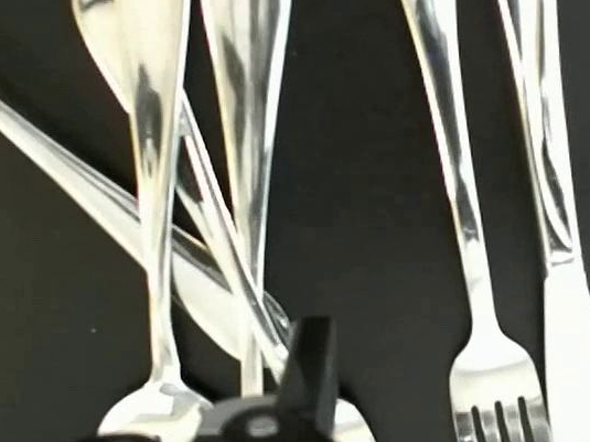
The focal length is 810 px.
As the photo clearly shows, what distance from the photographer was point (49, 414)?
227mm

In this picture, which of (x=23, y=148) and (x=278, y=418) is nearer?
(x=278, y=418)

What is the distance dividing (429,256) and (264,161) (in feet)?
0.159

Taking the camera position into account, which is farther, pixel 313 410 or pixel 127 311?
pixel 127 311

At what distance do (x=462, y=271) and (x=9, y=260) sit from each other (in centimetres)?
11.6

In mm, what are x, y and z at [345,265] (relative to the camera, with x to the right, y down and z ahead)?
(13, 12, 210)

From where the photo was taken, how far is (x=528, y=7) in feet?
0.622

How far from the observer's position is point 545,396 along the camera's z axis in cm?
21.5

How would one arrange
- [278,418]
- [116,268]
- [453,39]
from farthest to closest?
[116,268] → [453,39] → [278,418]

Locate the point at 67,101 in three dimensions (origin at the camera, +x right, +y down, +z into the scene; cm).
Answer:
(-5.3, -2.8, 20.6)

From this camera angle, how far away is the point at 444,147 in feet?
0.658

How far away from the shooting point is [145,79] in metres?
0.202

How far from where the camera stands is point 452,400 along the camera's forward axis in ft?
0.709

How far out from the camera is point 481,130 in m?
0.199

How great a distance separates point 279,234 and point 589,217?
80 millimetres

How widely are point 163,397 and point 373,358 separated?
0.056 metres

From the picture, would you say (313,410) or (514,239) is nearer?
(313,410)

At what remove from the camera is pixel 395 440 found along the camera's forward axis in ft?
0.727

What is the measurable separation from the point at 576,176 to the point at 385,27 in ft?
0.199

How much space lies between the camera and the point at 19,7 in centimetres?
20.1

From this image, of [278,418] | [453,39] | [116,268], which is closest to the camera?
[278,418]

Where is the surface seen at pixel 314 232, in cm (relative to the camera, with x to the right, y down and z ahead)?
(0.5, 0.3, 20.9)

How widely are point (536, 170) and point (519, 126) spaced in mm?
12
